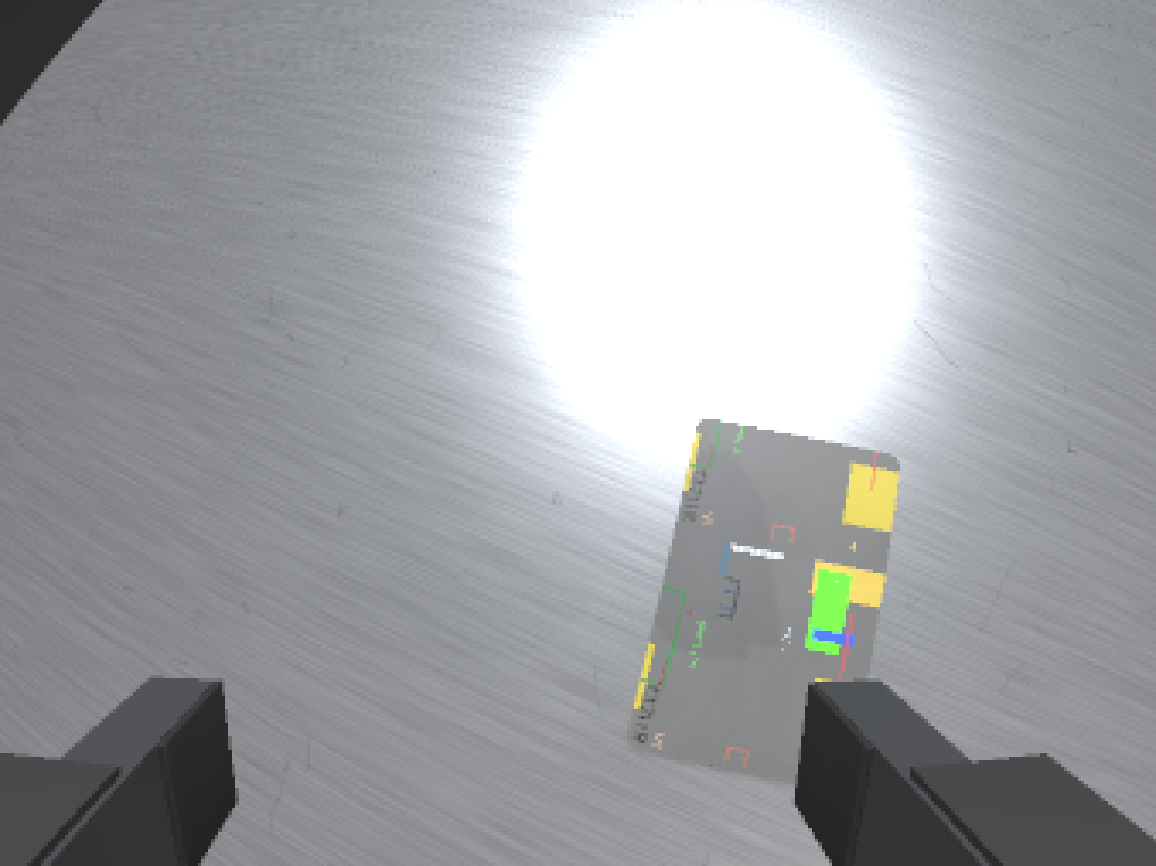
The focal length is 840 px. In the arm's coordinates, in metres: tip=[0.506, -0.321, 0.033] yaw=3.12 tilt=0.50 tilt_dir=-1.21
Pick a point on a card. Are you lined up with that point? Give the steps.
Card: at (762, 594)
Going straight down, the gripper lands at: (570, 756)
Error right in the picture ≈ 0.048 m
Error up in the picture ≈ 0.038 m
Picture right, in the arm's axes = (cos(yaw), sin(yaw)) = (cos(3.12), sin(3.12)) = (-1.000, 0.022)
Picture up, in the arm's axes = (-sin(yaw), cos(yaw)) = (-0.022, -1.000)
Move = error right × picture right + error up × picture up = 0.048 × (-1.000, 0.022) + 0.038 × (-0.022, -1.000) = (-0.049, -0.037) m
Goal = tip + move = (0.506, -0.321) + (-0.049, -0.037) = (0.457, -0.358) m
Distance to move = √((-0.049)² + (-0.037)²) = 0.061 m
Lined up (within 0.02 m)? 0.061 ≥ 0.02, so no
